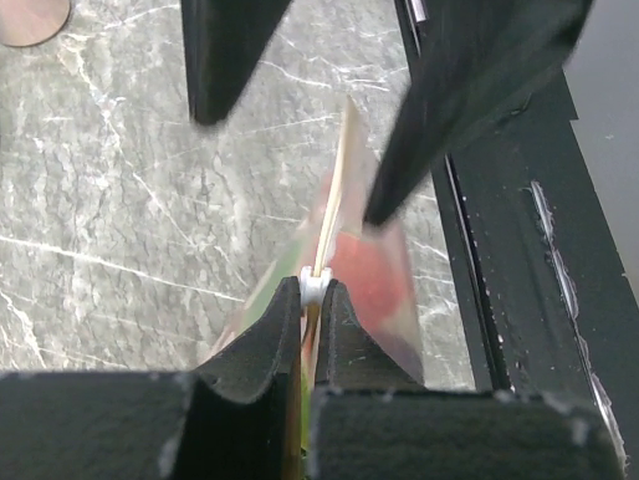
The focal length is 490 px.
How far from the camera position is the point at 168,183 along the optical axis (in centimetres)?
43.9

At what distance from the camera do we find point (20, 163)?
1.487ft

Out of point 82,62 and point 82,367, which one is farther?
point 82,62

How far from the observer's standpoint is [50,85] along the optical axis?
0.480 meters

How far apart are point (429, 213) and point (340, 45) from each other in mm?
194

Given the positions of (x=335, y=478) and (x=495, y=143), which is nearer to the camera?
(x=335, y=478)

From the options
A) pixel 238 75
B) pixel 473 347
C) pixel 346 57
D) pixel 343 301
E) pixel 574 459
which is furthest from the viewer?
pixel 346 57

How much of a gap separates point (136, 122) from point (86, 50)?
10.5cm

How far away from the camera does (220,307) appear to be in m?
0.401

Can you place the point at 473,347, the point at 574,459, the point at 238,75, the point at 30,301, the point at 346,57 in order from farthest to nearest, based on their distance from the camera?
the point at 346,57 > the point at 30,301 > the point at 473,347 > the point at 238,75 > the point at 574,459

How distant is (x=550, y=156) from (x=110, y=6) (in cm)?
46.3

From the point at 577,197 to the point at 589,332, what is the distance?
11.7 cm

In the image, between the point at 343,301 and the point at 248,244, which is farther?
the point at 248,244

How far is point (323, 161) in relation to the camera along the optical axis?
43.8 centimetres

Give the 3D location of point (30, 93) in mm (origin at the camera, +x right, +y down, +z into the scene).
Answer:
(-280, -142, 477)

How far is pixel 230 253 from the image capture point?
0.415 metres

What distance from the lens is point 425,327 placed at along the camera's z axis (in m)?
0.386

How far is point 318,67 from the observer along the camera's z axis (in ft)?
1.541

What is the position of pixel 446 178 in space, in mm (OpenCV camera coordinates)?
(113, -54, 426)

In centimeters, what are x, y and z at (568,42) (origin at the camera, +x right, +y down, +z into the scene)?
(7.0, -5.5, 13.2)

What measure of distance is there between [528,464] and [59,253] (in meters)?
0.459

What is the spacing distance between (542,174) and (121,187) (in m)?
0.374

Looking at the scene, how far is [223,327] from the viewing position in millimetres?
395
